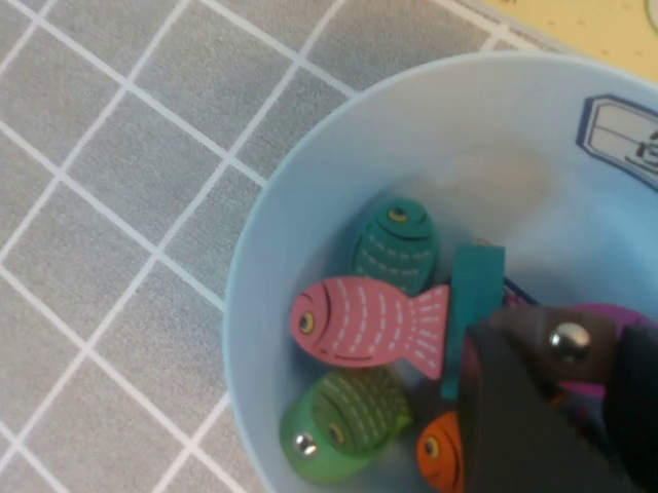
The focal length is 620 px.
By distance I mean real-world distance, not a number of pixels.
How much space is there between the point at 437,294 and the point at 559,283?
0.04 m

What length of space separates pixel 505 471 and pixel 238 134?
0.16 metres

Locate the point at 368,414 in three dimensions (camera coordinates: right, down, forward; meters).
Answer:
(0.012, 0.039, 0.152)

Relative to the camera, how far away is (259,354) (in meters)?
0.15

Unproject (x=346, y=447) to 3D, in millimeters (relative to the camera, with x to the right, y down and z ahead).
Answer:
(6, 44, 142)

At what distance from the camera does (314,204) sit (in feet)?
0.53

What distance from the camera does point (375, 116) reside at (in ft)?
0.49

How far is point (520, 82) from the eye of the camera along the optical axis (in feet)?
0.47

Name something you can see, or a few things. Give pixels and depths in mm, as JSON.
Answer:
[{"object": "bowl", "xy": [307, 185], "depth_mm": 155}]

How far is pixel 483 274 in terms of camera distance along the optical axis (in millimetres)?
156

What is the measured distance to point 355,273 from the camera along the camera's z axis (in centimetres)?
16.9

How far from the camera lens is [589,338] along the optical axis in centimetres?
11.6

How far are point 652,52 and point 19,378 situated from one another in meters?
0.22

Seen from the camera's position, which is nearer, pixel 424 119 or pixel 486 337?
pixel 486 337

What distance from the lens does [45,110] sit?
22.4 centimetres

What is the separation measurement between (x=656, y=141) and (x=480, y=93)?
40mm

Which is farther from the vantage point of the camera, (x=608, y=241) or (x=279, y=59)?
(x=279, y=59)

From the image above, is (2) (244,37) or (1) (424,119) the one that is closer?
(1) (424,119)
